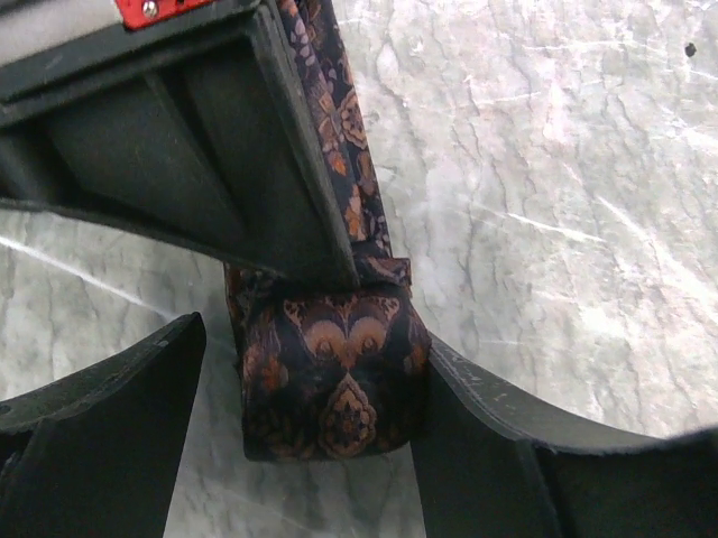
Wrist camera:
* **farther object (pixel 508,229 | the small roll at 333,374):** Pixel 508,229
* **farther object (pixel 672,117 | pixel 163,89):** Pixel 672,117
* **farther object (pixel 255,220 | pixel 604,270):** Pixel 604,270
* **farther object (pixel 527,267 | pixel 64,144):** Pixel 527,267
